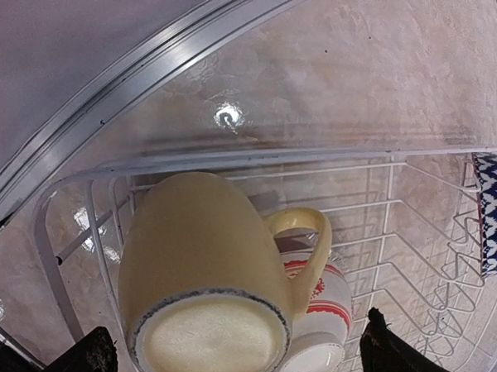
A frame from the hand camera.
the yellow mug located at column 210, row 303 L-R distance from jaws: 0.8 cm to the left
tool tip to the rack located at column 431, row 303 along axis: 15.6 cm
sideways offset of the rack located at column 431, row 303 from fingertips: 26.7 cm to the right
Up or down in image to aim the fingers at the yellow mug located at column 210, row 303: Up
